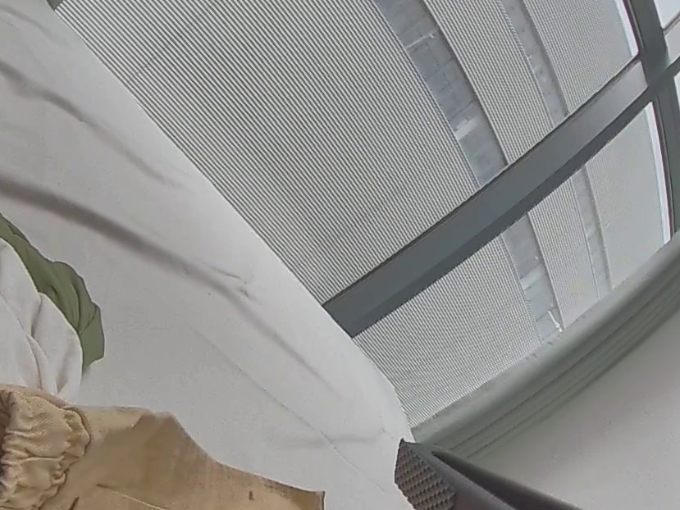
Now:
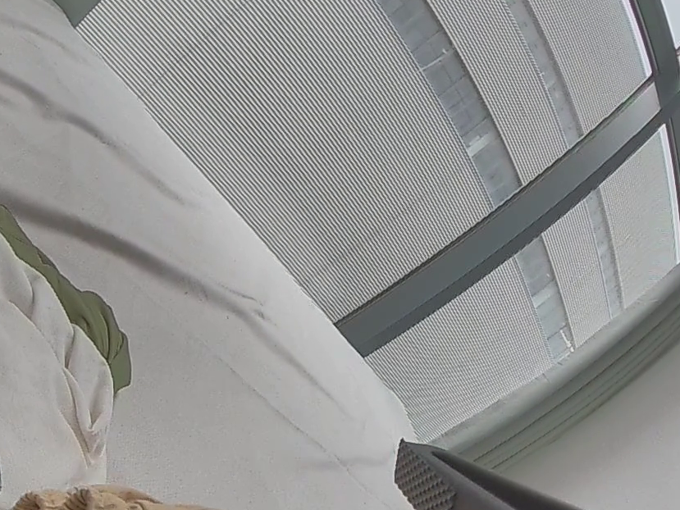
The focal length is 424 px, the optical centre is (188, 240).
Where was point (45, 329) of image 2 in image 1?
[10, 296]
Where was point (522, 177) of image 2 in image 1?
[508, 157]
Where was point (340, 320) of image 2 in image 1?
[328, 301]
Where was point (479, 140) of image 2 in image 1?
[466, 124]
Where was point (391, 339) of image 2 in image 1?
[379, 319]
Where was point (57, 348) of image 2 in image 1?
[22, 316]
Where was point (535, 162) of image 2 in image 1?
[520, 143]
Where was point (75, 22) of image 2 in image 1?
[53, 4]
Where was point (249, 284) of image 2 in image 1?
[233, 262]
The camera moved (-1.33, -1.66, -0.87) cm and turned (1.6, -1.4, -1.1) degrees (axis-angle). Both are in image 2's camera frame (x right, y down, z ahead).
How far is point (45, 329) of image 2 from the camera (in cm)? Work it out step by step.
Same point in image 1: (10, 296)
Lens distortion: too large to triangulate
Depth ≈ 25.4 cm
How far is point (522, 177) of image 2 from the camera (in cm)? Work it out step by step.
Same point in image 1: (508, 157)
Lens distortion: too large to triangulate
Depth ≈ 122.9 cm
